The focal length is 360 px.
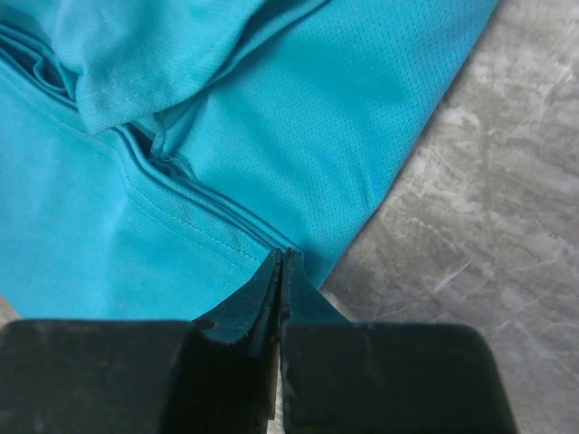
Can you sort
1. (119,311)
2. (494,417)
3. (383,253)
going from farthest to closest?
(119,311), (383,253), (494,417)

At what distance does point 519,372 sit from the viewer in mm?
129

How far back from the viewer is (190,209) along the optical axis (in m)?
0.162

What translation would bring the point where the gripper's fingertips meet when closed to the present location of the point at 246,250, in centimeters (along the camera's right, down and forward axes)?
(-1.7, -0.3, 1.1)

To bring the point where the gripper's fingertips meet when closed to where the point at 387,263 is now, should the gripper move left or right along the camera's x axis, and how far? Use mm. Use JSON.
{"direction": "right", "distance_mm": 42}

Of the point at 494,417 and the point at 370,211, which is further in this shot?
the point at 370,211

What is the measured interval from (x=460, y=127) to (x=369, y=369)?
0.363 ft

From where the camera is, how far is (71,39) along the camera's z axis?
14.7 centimetres

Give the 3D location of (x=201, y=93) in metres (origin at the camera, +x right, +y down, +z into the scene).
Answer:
(-0.041, -0.052, 0.152)

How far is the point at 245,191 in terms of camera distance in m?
0.157

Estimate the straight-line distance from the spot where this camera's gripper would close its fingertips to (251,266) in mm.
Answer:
21

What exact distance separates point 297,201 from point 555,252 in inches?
3.63

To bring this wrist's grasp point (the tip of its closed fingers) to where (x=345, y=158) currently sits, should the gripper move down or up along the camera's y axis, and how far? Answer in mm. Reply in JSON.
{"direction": "up", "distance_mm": 40}

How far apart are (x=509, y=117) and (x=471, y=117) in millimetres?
11

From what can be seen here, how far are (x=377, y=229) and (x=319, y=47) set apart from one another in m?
0.071

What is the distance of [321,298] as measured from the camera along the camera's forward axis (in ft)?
0.310

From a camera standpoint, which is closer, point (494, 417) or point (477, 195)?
point (494, 417)

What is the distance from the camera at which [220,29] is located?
13.0cm

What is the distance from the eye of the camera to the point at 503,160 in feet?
0.383

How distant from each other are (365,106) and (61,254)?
21.4 centimetres

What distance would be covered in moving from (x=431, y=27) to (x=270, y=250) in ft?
0.334

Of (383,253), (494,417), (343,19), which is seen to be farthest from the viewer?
(383,253)

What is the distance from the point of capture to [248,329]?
0.234 ft

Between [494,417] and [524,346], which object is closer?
[494,417]

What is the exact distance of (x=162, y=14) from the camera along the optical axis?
0.142 metres

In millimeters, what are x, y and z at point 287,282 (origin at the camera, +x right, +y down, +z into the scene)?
(-3, 20, 108)

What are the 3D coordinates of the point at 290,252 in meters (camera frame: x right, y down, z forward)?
(-0.002, 0.015, 0.144)
